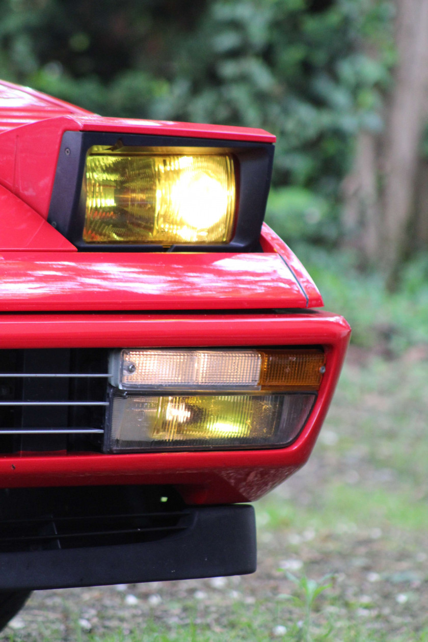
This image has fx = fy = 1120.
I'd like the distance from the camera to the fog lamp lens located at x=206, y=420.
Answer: About 1.44 meters.
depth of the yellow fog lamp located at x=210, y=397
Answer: About 1.43 meters.
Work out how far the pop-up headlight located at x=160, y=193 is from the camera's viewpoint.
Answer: About 1.47 meters.
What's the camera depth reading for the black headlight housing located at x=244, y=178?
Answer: About 1.49 meters.
